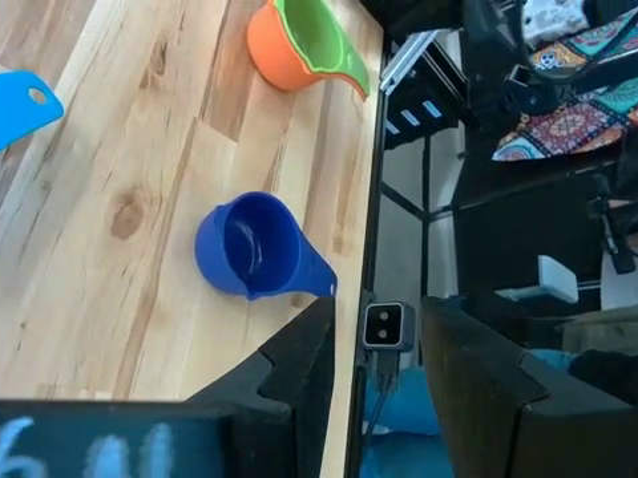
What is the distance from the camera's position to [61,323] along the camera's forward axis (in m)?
0.257

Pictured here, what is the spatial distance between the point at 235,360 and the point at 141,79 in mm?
222

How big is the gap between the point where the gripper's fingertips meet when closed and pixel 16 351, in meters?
0.225

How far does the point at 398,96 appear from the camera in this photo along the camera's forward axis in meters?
0.725

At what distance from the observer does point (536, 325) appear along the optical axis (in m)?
1.397

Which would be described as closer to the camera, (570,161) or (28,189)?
(28,189)

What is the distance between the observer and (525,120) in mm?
2463

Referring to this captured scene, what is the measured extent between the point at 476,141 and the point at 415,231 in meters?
0.911

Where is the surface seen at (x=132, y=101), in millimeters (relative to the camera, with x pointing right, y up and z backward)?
(-132, 98, -314)

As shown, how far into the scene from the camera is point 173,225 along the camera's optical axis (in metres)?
0.319

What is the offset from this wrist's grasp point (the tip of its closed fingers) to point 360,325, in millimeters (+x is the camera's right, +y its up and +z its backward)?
(28, -71, -339)

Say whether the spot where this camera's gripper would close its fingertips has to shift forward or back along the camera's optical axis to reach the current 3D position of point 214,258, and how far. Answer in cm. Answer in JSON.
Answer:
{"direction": "forward", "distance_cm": 19.2}

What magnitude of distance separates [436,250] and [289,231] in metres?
2.160

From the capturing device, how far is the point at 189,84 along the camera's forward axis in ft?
1.158

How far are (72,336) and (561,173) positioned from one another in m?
2.391

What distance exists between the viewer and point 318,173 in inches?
17.67

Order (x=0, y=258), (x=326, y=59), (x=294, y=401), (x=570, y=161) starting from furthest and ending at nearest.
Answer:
(x=570, y=161)
(x=326, y=59)
(x=0, y=258)
(x=294, y=401)

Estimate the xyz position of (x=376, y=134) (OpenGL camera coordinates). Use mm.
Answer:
(74, 133, -547)

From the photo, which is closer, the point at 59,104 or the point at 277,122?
the point at 59,104

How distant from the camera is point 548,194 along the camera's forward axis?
216.1 centimetres

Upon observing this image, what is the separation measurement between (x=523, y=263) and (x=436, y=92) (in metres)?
1.665

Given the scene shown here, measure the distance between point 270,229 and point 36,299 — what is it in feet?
0.533

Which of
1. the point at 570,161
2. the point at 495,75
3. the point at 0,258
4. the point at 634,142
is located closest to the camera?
the point at 0,258

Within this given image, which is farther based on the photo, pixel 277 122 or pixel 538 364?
pixel 277 122

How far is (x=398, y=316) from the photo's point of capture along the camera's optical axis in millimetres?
423

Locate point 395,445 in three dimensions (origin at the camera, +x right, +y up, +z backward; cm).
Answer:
(18.4, -49.7, -101.7)

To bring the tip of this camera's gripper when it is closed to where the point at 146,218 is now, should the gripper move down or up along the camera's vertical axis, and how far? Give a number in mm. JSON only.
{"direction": "up", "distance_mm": 34}
